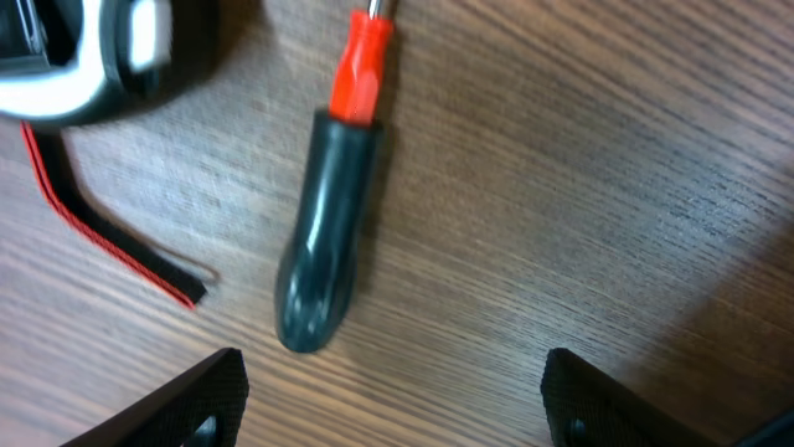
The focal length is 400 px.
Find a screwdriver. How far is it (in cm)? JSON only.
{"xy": [315, 278], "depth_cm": 11.2}
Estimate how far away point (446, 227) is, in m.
0.124
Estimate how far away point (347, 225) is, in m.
0.108
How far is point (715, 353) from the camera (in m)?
0.139
